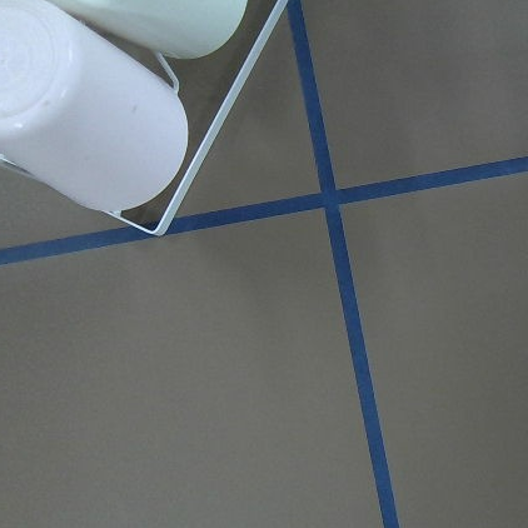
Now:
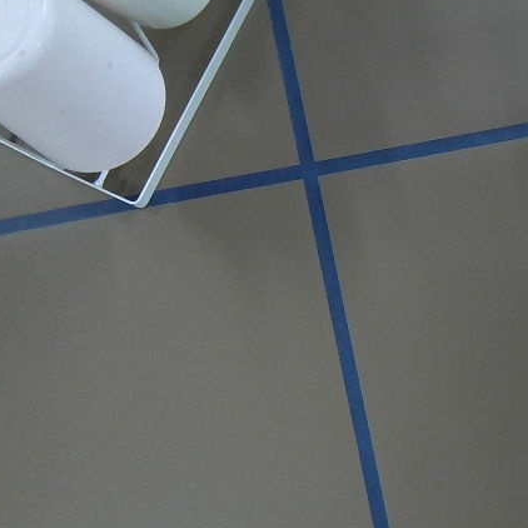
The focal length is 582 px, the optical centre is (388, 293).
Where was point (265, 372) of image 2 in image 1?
[283, 404]
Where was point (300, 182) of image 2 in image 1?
[321, 210]
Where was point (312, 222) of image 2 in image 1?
[332, 251]
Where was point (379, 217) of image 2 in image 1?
[401, 247]
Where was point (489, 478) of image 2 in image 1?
[508, 514]
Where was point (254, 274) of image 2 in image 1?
[273, 304]
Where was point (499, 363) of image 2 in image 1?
[520, 398]
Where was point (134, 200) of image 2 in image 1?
[153, 229]
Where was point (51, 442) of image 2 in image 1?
[67, 471]
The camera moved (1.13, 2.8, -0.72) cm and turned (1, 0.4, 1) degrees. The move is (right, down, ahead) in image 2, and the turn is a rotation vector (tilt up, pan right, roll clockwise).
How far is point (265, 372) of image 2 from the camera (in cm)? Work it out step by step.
Same point in image 1: (283, 404)
Lens distortion: small
Corrected for the turn = (283, 404) rotated by (-1, -0.4, -1) degrees = (280, 417)
Parallax in y = 417 - 372 = 45 px
Pixels from centre = 417 - 293 = 124 px
Depth = (focal length * move down - pixels from centre * move ahead) / parallax = (582 * 2.8 - 124 * (-0.72)) / 45 = (1629.6 - (-89.28)) / 45 = 1718.88 / 45 = 38.2 cm
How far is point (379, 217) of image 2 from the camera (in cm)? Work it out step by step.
Same point in image 1: (401, 247)
Lens distortion: small
Corrected for the turn = (401, 247) rotated by (-1, -0.4, -1) degrees = (396, 257)
Parallax in y = 257 - 217 = 40 px
Pixels from centre = 257 - 293 = -36 px
Depth = (focal length * move down - pixels from centre * move ahead) / parallax = (582 * 2.8 - (-36) * (-0.72)) / 40 = (1629.6 - 25.92) / 40 = 1603.68 / 40 = 40.1 cm
